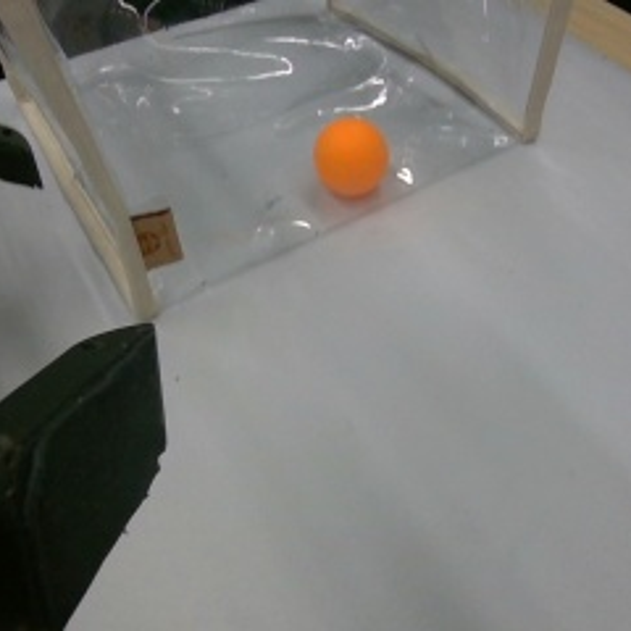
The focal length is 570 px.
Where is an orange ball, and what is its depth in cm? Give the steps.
Pixel: (350, 148)
Edge pixels: (350, 119), (350, 195)
Size in the image = 195 - 119 = 76 px
Actual size: about 3.9 cm
Depth = focal length * actual size / size in the image = 570 * 3.9 / 76 = 29.2 cm
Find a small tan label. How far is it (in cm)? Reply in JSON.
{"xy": [153, 224], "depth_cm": 23.6}
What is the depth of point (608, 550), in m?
0.210
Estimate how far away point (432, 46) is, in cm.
39.4
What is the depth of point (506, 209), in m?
0.312
